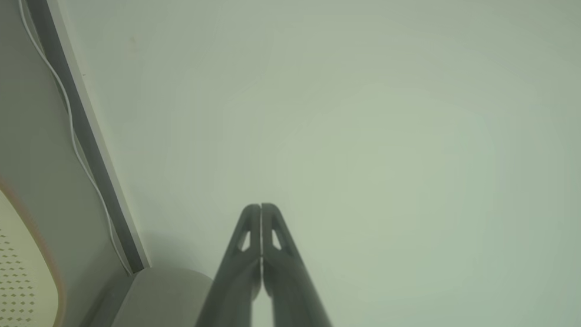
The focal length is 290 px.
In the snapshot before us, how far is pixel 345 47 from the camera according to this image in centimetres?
66.1

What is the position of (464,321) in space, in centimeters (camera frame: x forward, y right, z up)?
(103.8, 64.4, -58.0)

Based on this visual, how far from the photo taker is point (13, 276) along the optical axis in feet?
1.329

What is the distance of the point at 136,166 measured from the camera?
0.782 m

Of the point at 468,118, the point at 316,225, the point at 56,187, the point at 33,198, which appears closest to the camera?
the point at 33,198

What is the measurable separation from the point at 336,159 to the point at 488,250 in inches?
22.55

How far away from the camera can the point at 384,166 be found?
783 millimetres

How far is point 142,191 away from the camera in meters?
0.819

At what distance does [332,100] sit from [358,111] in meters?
0.070

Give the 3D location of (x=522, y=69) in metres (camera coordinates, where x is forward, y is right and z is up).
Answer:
(0.681, 0.518, 0.209)

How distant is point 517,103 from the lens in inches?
28.08

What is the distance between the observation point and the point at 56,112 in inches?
25.84

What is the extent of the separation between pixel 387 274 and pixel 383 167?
1.326ft

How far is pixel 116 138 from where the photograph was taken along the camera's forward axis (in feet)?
2.446

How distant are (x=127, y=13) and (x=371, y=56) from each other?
0.543 m

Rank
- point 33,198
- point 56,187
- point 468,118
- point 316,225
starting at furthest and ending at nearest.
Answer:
point 316,225 → point 468,118 → point 56,187 → point 33,198

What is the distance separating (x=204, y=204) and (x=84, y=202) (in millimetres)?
325

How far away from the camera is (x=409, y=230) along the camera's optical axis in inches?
34.22

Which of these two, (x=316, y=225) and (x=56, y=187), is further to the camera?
(x=316, y=225)

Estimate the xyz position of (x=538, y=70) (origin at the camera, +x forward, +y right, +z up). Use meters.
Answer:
(0.682, 0.557, 0.208)

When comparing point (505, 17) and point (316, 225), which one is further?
point (316, 225)

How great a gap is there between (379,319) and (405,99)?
809 mm

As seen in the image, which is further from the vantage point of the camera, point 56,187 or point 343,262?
point 343,262
